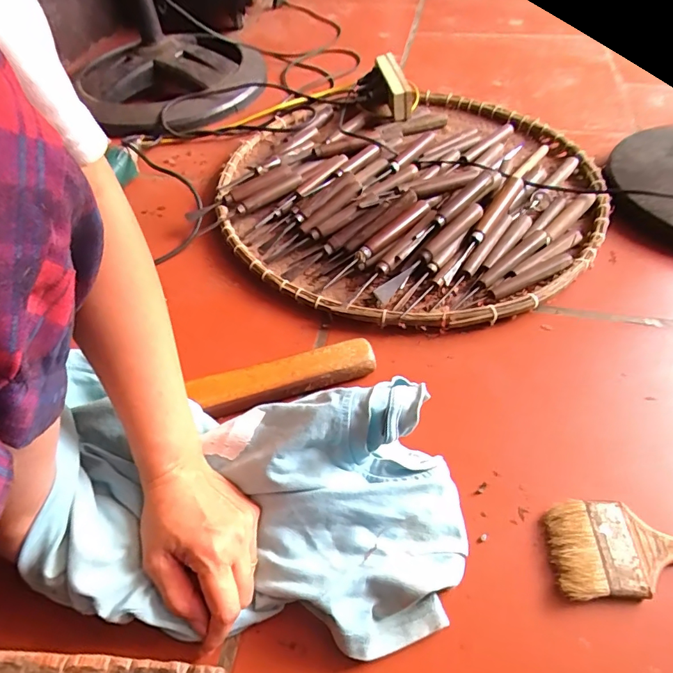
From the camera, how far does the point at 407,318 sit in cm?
49.8

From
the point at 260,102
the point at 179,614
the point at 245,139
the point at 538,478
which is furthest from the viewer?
the point at 260,102

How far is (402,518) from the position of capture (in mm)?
351

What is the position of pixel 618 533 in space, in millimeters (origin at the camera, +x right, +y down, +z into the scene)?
(222, 155, 360)

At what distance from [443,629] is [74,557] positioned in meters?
0.27

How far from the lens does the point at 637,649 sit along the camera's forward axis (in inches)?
12.73

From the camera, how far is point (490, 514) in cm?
38.4

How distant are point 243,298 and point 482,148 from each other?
45.6cm

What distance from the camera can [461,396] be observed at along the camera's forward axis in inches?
17.86

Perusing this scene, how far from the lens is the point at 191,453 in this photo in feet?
1.17

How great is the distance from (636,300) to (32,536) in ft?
2.03

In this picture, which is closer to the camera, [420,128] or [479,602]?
[479,602]

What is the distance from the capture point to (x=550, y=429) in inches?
17.09

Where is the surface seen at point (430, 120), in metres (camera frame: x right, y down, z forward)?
(0.162, -0.371, 0.783)

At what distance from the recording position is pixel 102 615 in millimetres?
311

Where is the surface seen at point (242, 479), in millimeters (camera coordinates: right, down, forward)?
(-77, 117, 374)

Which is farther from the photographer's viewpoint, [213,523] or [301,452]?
[301,452]

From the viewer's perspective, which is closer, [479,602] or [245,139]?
[479,602]

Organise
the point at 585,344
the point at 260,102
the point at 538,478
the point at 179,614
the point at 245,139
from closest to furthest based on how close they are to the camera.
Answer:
the point at 179,614 < the point at 538,478 < the point at 585,344 < the point at 245,139 < the point at 260,102

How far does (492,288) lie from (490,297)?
1.5 centimetres

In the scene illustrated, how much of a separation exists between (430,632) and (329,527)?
10.1cm

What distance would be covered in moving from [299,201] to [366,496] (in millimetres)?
420

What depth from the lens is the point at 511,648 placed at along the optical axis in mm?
330
